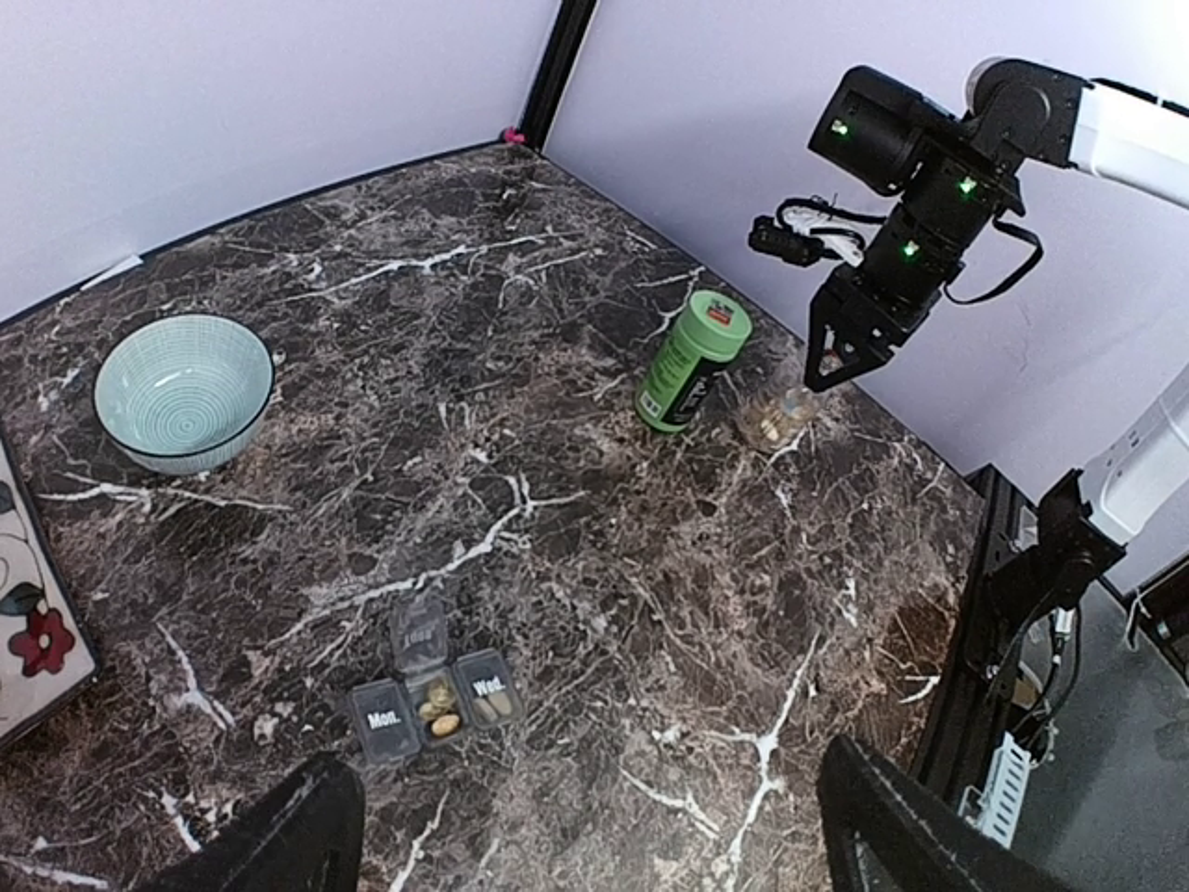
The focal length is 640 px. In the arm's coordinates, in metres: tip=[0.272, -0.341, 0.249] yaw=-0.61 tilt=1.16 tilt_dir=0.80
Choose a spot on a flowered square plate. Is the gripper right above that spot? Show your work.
Flowered square plate: pixel (47, 651)
Going straight down, the gripper lands at: (431, 862)
Gap right in the picture ~ -0.218 m
Gap up in the picture ~ 0.060 m
Picture right, in the arm's axes = (cos(yaw), sin(yaw)) = (cos(-0.61), sin(-0.61)) = (0.820, -0.573)
Picture up, in the arm's axes = (-sin(yaw), cos(yaw)) = (0.573, 0.820)
Move = gap right * picture right + gap up * picture up = -0.218 * (0.820, -0.573) + 0.060 * (0.573, 0.820) = (-0.144, 0.174) m
New position = tip + move = (0.272, -0.341) + (-0.144, 0.174) = (0.128, -0.167) m
Length of the move = sqrt((-0.144)**2 + 0.174**2) = 0.226 m
Lined up (within 0.02 m)? 0.226 >= 0.02, so no
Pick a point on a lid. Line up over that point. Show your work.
Lid: pixel (385, 729)
Going straight down, the gripper lands at: (431, 862)
Gap right in the picture ~ -0.029 m
Gap up in the picture ~ 0.061 m
Picture right, in the arm's axes = (cos(yaw), sin(yaw)) = (cos(-0.61), sin(-0.61)) = (0.820, -0.573)
Picture up, in the arm's axes = (-sin(yaw), cos(yaw)) = (0.573, 0.820)
Move = gap right * picture right + gap up * picture up = -0.029 * (0.820, -0.573) + 0.061 * (0.573, 0.820) = (0.011, 0.067) m
New position = tip + move = (0.272, -0.341) + (0.011, 0.067) = (0.283, -0.274) m
Length of the move = sqrt(0.011**2 + 0.067**2) = 0.068 m
Lined up to begin with (within 0.02 m)? 0.068 >= 0.02, so no
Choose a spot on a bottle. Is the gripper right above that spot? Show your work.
Bottle: pixel (712, 329)
Going straight down, the gripper lands at: (431, 862)
Gap right in the picture ~ 0.137 m
Gap up in the picture ~ 0.315 m
Picture right, in the arm's axes = (cos(yaw), sin(yaw)) = (cos(-0.61), sin(-0.61)) = (0.820, -0.573)
Picture up, in the arm's axes = (-sin(yaw), cos(yaw)) = (0.573, 0.820)
Move = gap right * picture right + gap up * picture up = 0.137 * (0.820, -0.573) + 0.315 * (0.573, 0.820) = (0.293, 0.180) m
New position = tip + move = (0.272, -0.341) + (0.293, 0.180) = (0.565, -0.161) m
Length of the move = sqrt(0.293**2 + 0.180**2) = 0.344 m
Lined up (within 0.02 m)? 0.344 >= 0.02, so no
